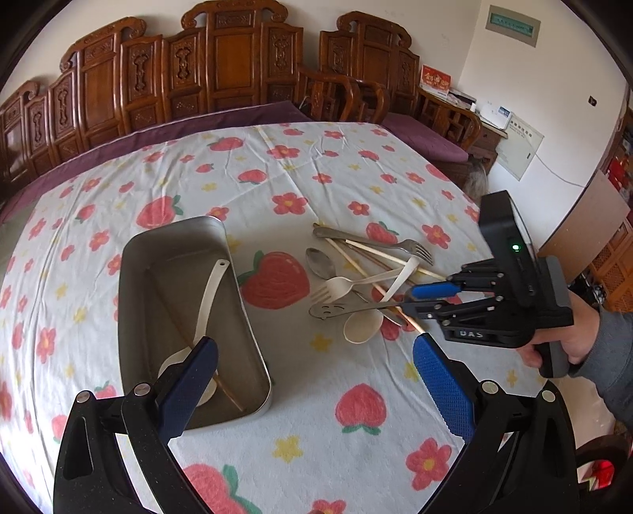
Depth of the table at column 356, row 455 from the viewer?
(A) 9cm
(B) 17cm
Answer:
B
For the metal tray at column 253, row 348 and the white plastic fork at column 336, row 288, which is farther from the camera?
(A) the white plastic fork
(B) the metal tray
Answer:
A
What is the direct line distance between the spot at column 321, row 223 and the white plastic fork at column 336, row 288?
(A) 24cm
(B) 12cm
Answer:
B
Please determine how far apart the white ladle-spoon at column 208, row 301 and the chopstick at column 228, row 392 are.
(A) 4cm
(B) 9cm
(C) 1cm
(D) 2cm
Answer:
B
